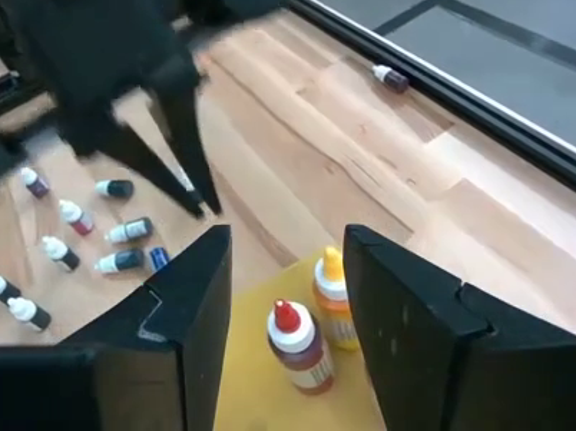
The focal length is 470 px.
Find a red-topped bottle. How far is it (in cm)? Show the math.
Pixel: (298, 344)
Endpoints: (277, 357), (321, 336)
Apparent size = sqrt((321 - 277)^2 + (357 - 336)^2) = 49 px
Real size ≈ 3.0 cm
Depth = focal length * real size / apparent size = 470 * 3.0 / 49 = 28.8 cm
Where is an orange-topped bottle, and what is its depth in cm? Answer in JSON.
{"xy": [330, 287], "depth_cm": 28.9}
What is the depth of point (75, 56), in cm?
20.6
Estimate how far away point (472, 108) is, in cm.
46.2
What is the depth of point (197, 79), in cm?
23.4
